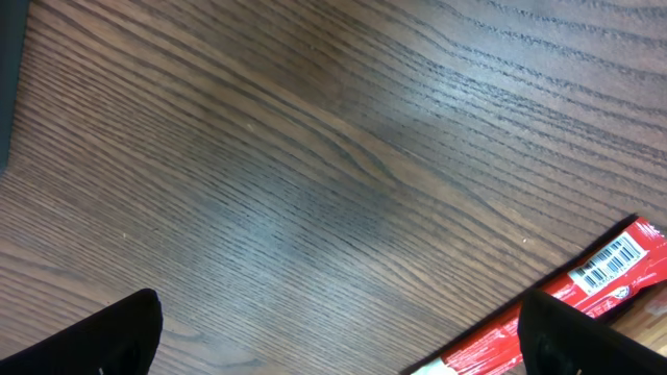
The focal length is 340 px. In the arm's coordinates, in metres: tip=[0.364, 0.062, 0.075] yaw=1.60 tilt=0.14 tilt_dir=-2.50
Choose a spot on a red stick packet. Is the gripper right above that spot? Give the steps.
Red stick packet: at (626, 267)
Going straight down, the gripper lands at: (346, 200)
Error right in the picture ~ 0.138 m
Error up in the picture ~ -0.026 m
Picture right, in the arm's axes = (cos(yaw), sin(yaw)) = (cos(1.60), sin(1.60)) = (-0.029, 1.000)
Picture up, in the arm's axes = (-sin(yaw), cos(yaw)) = (-1.000, -0.029)
Move = error right * picture right + error up * picture up = 0.138 * (-0.029, 1.000) + (-0.026) * (-1.000, -0.029) = (0.022, 0.139) m
Goal = tip + move = (0.364, 0.062) + (0.022, 0.139) = (0.386, 0.201) m
Distance to move = sqrt(0.022**2 + 0.139**2) = 0.141 m
Lined up (within 0.02 m)? 0.141 >= 0.02, so no
